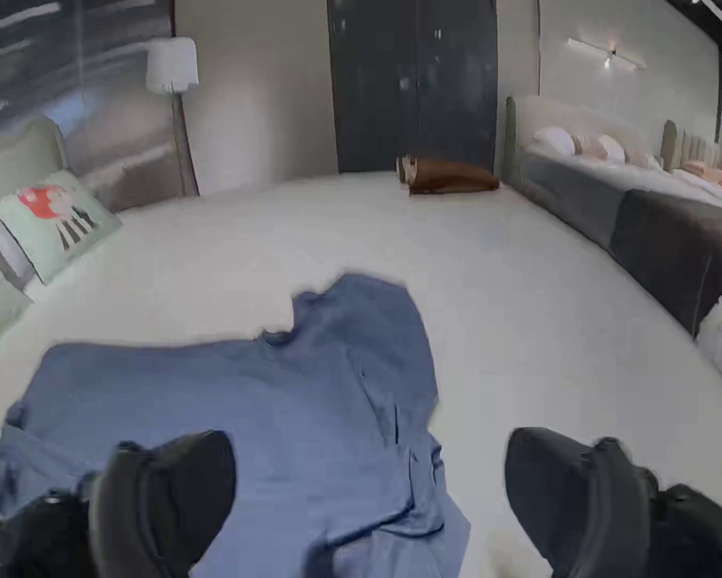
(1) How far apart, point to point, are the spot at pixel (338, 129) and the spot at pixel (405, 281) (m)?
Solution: 2.38 metres
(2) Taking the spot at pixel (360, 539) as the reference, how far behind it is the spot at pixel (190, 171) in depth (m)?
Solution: 2.18 metres
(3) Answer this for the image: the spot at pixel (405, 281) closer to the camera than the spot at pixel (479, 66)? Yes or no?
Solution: Yes
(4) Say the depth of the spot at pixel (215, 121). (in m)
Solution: 2.24 metres
